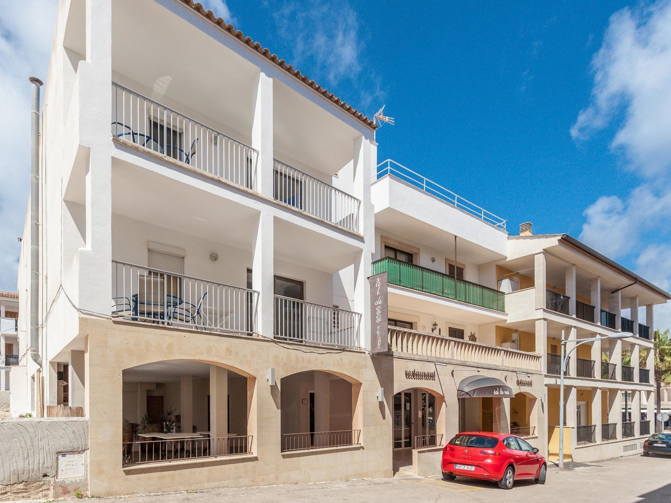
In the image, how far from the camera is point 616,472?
22969mm

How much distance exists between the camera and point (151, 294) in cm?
1230

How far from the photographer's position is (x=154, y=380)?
1869 centimetres

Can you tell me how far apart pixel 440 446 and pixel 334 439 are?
12.4 ft

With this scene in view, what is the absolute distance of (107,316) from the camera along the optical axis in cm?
1015

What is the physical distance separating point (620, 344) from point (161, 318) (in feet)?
97.2

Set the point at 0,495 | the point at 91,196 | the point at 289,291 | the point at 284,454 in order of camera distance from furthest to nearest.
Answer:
the point at 289,291
the point at 284,454
the point at 91,196
the point at 0,495

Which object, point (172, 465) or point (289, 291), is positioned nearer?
point (172, 465)

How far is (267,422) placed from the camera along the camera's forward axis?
12.7 metres

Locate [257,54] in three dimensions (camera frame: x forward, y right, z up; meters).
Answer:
(13.98, -2.04, 5.16)

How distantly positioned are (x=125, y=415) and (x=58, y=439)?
33.6ft

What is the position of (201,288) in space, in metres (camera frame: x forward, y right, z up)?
(13.87, -3.47, -0.97)

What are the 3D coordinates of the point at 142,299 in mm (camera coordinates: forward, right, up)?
(12648, -4575, -1149)

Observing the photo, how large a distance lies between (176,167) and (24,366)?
13.5 metres

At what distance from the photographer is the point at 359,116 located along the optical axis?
17047 millimetres

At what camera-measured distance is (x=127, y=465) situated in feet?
32.7

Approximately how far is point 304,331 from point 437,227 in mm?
9063

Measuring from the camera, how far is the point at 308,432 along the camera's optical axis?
18.3 meters

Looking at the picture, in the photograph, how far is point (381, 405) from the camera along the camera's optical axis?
16.3m

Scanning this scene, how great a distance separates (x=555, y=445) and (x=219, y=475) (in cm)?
2085

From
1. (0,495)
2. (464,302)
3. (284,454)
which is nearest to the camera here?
(0,495)

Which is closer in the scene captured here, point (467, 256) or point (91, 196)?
point (91, 196)

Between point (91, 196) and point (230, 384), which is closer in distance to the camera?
point (91, 196)
